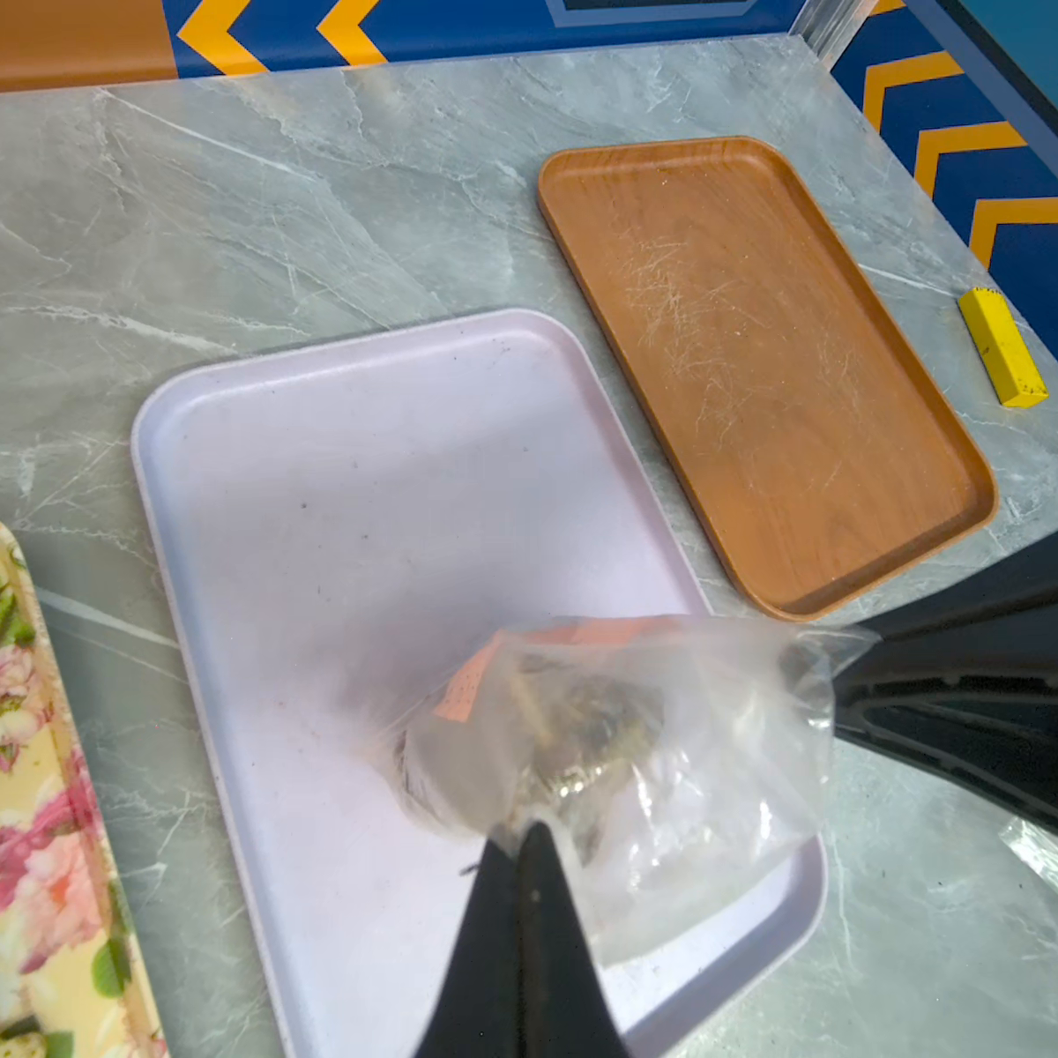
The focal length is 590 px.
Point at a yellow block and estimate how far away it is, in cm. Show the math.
Position in the image: (1009, 361)
Edge pixels: (975, 288), (1028, 406)
Apparent size = sqrt((1028 - 975)^2 + (406 - 288)^2) = 129 px
Physical size ≈ 9.4 cm
Distance from the camera = focal length * physical size / apparent size = 590 * 9.4 / 129 = 43.0 cm
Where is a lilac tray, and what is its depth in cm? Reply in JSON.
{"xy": [397, 494], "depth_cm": 27.7}
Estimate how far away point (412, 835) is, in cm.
22.7
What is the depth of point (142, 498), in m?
0.23
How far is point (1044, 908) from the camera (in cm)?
29.5
